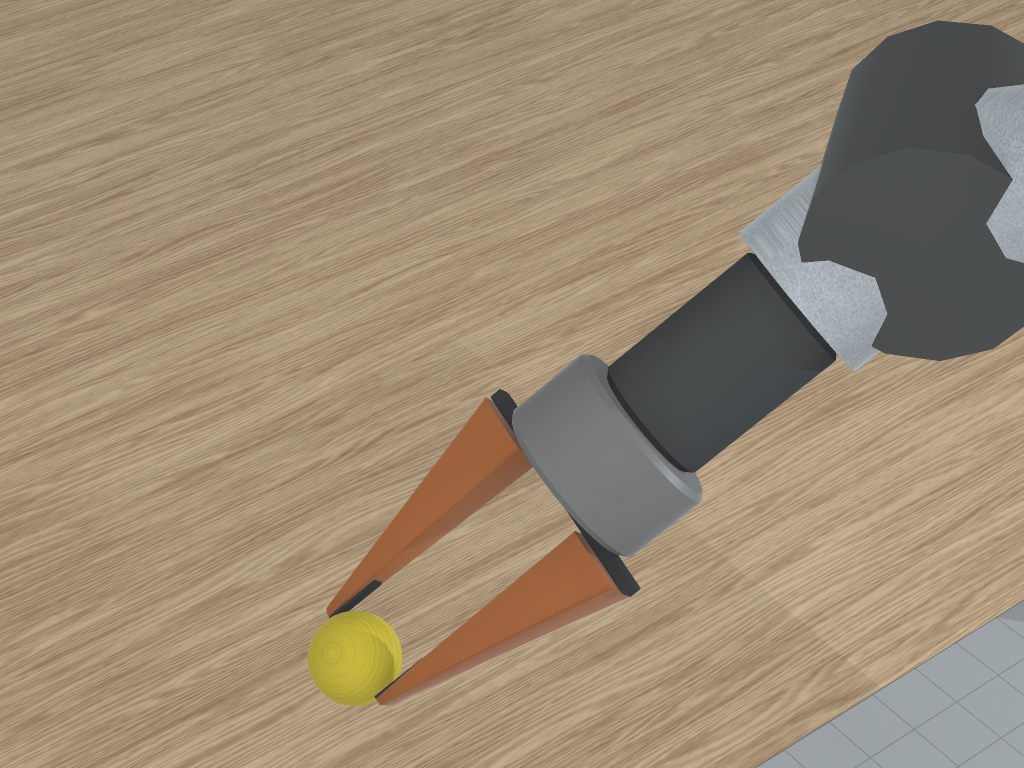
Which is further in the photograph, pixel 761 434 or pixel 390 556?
pixel 761 434

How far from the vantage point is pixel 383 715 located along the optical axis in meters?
2.241

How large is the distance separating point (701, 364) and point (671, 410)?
0.021 metres

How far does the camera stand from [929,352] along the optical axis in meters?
0.690

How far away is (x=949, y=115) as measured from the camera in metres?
0.657

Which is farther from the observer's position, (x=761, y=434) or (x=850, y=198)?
(x=761, y=434)

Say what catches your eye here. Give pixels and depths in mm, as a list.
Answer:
- ball (354,657): 741 mm

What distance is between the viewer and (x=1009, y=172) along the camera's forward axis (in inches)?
25.09

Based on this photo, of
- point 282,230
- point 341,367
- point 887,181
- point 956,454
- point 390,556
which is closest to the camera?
point 887,181

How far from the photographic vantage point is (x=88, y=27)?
3.804 meters

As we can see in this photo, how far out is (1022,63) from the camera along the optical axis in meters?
0.699

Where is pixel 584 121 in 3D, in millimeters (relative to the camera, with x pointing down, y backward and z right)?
(-493, -3386, 136)

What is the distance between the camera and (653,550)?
2.452 meters

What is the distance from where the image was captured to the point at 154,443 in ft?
8.820

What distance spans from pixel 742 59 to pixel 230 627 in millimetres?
1725

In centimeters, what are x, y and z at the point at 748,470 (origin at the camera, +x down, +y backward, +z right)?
(12.3, -257.4, 33.7)

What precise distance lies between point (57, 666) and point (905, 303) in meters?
1.854

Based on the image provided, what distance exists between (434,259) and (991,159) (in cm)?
242.5
